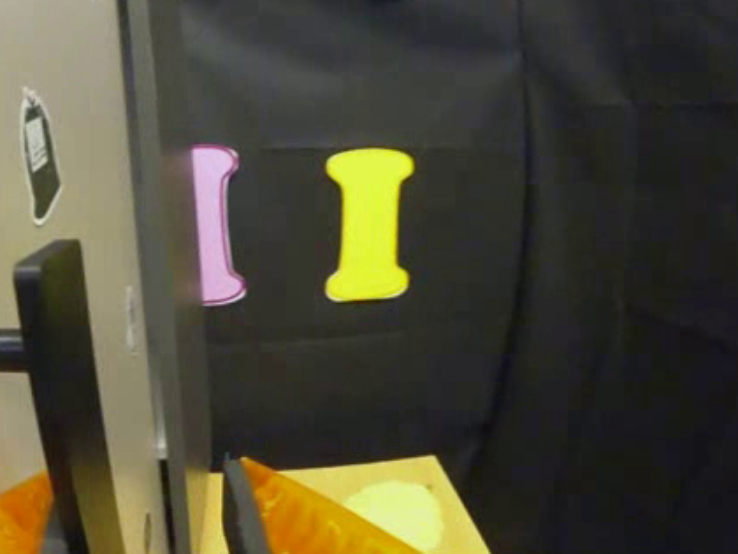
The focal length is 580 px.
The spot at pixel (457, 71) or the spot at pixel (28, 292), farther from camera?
The spot at pixel (457, 71)
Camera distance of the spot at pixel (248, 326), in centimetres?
Approx. 89.9cm
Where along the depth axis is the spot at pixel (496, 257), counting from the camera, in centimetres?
Approx. 101.8cm
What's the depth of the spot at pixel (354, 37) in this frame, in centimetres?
Approx. 84.5cm
